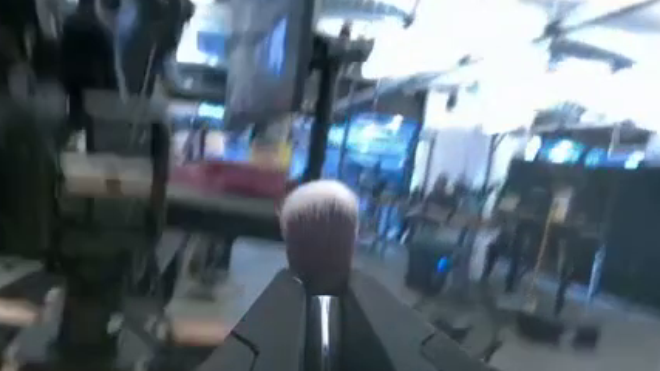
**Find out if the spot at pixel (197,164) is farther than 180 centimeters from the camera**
no

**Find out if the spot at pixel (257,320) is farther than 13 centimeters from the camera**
no

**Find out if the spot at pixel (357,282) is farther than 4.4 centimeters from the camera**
yes

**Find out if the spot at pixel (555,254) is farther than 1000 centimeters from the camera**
no

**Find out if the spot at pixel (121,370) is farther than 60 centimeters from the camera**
no

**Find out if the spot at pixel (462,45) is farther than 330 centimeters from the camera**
yes

